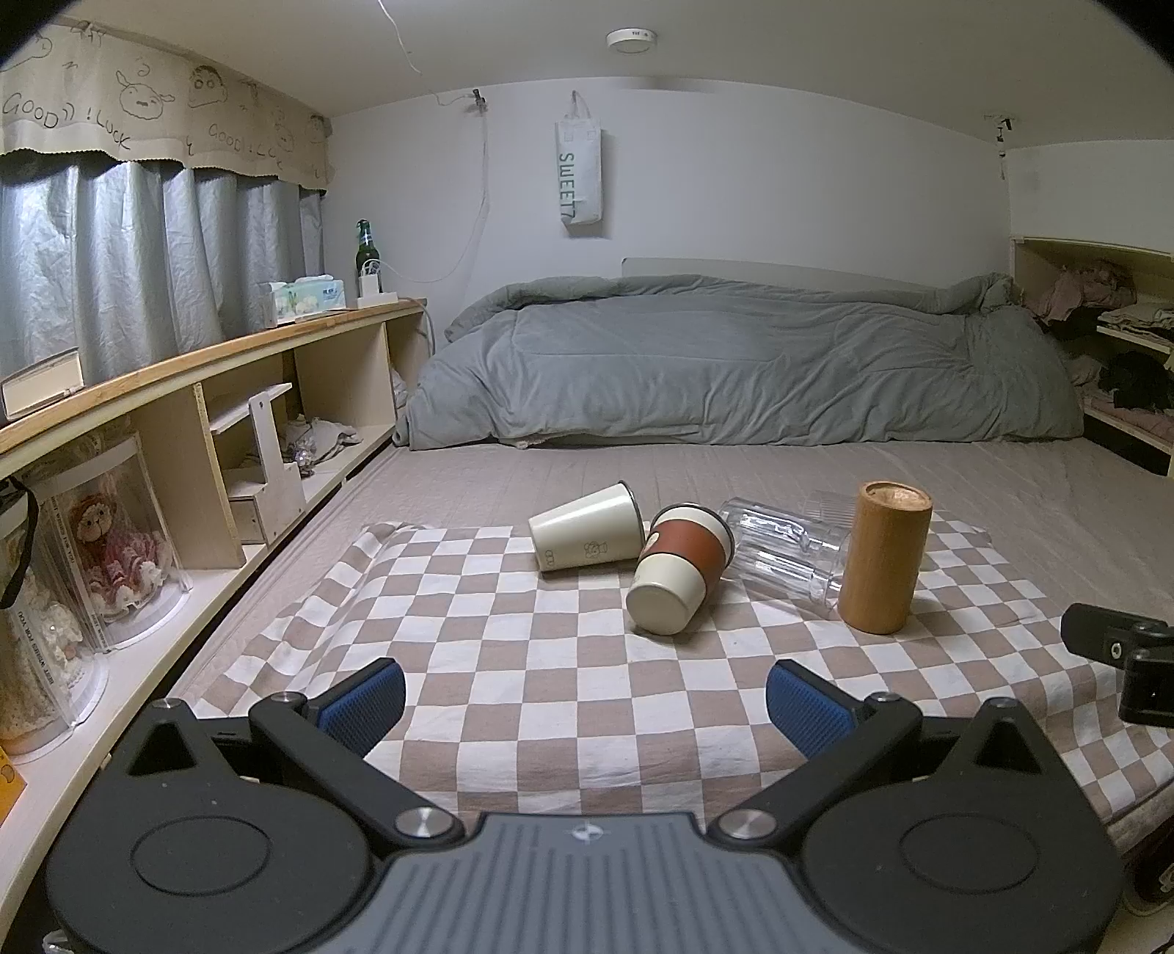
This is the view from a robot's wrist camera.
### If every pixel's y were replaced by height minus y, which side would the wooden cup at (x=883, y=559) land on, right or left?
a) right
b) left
a) right

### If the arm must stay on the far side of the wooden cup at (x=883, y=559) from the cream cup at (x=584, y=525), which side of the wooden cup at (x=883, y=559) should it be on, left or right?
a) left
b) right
b) right

